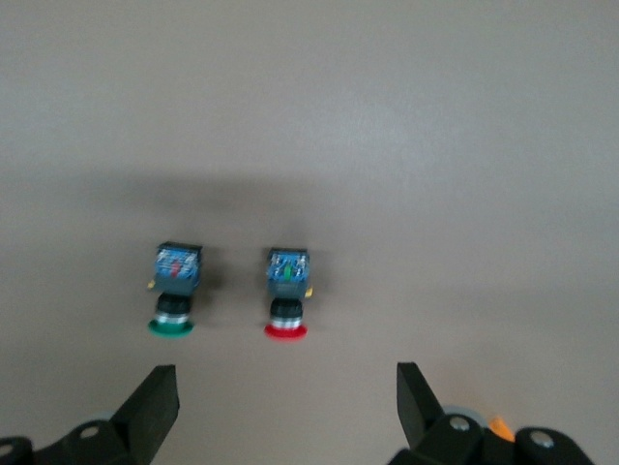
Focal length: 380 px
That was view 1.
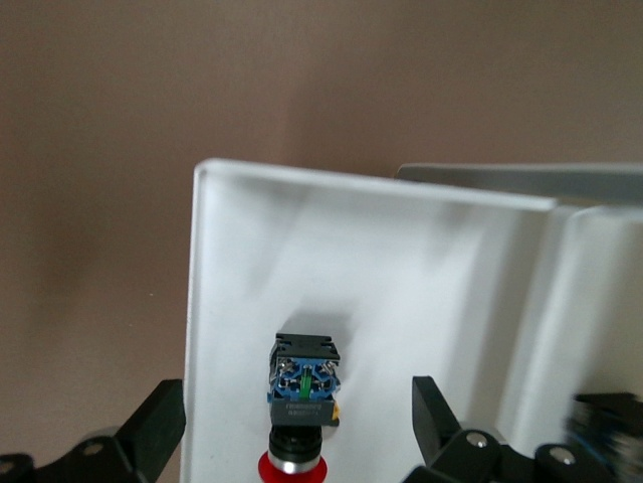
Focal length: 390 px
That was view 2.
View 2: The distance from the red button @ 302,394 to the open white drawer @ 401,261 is 4 inches.
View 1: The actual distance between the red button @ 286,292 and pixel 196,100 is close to 7 inches.
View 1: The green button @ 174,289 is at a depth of 13 inches.
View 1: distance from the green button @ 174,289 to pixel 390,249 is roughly 8 inches
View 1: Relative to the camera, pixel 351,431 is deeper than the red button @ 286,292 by 2 inches.
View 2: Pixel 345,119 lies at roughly 14 inches from the camera.
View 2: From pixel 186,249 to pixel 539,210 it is 11 inches.
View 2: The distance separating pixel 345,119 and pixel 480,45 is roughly 6 inches.
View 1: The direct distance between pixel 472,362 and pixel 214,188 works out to 12 inches.
